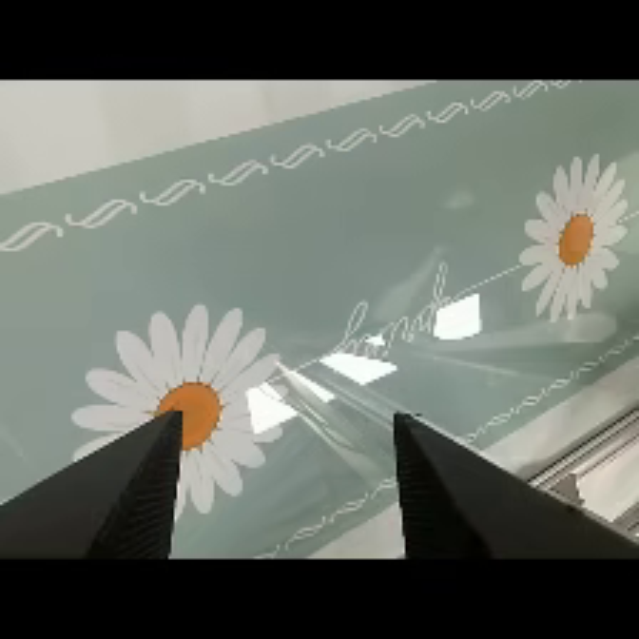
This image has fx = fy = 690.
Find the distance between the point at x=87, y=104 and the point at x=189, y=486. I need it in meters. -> roughly 0.199 m
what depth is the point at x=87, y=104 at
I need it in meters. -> I'd estimate 0.285 m.
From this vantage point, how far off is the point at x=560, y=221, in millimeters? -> Roughly 479 mm from the viewpoint.
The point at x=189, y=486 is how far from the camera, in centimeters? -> Somewhere near 36.9 cm.
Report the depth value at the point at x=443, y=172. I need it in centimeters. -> Approximately 40.6 cm.
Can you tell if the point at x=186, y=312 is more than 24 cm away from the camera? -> yes
